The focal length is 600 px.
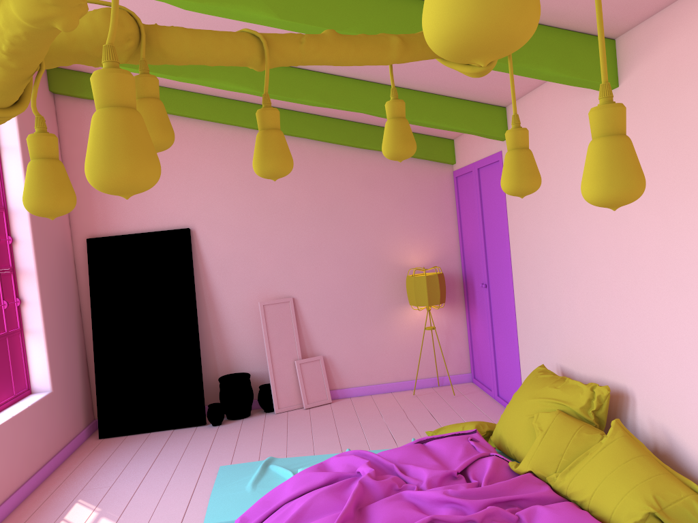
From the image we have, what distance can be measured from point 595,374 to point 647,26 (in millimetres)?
2281

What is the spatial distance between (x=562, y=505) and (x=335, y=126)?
4.92 m

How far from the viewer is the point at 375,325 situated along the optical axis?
7254 mm

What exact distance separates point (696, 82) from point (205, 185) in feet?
17.3

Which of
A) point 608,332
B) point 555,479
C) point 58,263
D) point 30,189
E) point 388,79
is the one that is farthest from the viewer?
point 58,263

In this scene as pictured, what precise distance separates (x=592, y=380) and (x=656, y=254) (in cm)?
126

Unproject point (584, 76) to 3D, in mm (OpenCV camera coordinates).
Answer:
(1387, -1131, 3561)

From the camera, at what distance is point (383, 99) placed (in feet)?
17.3

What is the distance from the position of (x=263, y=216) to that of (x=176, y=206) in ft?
3.29

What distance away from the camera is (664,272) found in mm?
3334

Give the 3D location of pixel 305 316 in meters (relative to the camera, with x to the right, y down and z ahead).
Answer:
(-0.52, 0.57, 7.17)

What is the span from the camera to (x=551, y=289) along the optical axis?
483cm

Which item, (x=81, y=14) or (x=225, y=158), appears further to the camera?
(x=225, y=158)

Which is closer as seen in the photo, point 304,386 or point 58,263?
point 58,263

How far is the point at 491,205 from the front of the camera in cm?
610

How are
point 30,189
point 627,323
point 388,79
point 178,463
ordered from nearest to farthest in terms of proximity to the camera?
point 30,189, point 627,323, point 388,79, point 178,463

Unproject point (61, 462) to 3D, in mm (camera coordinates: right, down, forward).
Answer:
(-2801, 1889, 5893)

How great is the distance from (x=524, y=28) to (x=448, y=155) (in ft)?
22.3

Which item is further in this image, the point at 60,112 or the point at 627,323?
the point at 60,112

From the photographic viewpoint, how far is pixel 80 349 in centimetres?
679

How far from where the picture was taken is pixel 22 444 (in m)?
5.20

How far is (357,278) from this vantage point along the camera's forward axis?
7.21m

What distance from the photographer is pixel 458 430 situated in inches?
192
